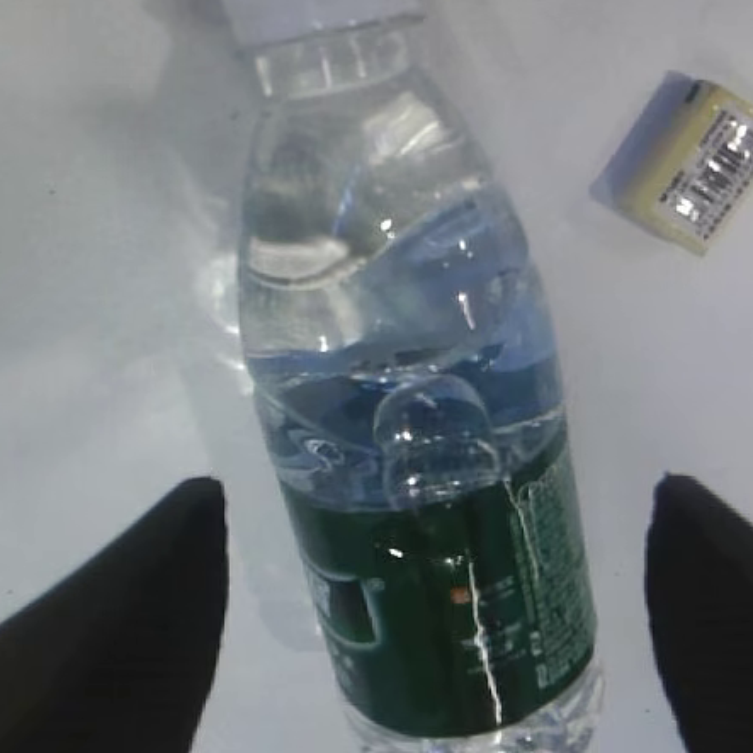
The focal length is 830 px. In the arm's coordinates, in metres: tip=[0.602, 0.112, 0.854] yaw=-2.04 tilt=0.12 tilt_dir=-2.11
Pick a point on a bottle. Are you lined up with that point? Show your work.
Bottle: pixel (408, 379)
Spot straight below the gripper: (421, 450)
Gap right in the picture ≈ -0.002 m
Gap up in the picture ≈ 0.013 m
Picture right, in the arm's axes = (cos(yaw), sin(yaw)) = (cos(-2.04), sin(-2.04)) = (-0.452, -0.892)
Picture up, in the arm's axes = (-sin(yaw), cos(yaw)) = (0.892, -0.452)
Move = gap right * picture right + gap up * picture up = -0.002 * (-0.452, -0.892) + 0.013 * (0.892, -0.452) = (0.013, -0.004) m
Goal = tip + move = (0.602, 0.112) + (0.013, -0.004) = (0.615, 0.108) m
Distance to move = sqrt(0.013^2 + (-0.004)^2) = 0.014 m
Lined up (within 0.02 m)? 0.014 < 0.02, so yes
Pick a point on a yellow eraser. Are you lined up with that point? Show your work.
Yellow eraser: pixel (694, 164)
Spot straight below the gripper: (421, 450)
Gap right in the picture ≈ 0.063 m
Gap up in the picture ≈ 0.040 m
Picture right, in the arm's axes = (cos(yaw), sin(yaw)) = (cos(-2.04), sin(-2.04)) = (-0.452, -0.892)
Picture up, in the arm's axes = (-sin(yaw), cos(yaw)) = (0.892, -0.452)
Move = gap right * picture right + gap up * picture up = 0.063 * (-0.452, -0.892) + 0.040 * (0.892, -0.452) = (0.007, -0.074) m
Goal = tip + move = (0.602, 0.112) + (0.007, -0.074) = (0.609, 0.038) m
Distance to move = sqrt(0.007^2 + (-0.074)^2) = 0.074 m
Lined up (within 0.02 m)? 0.074 >= 0.02, so no
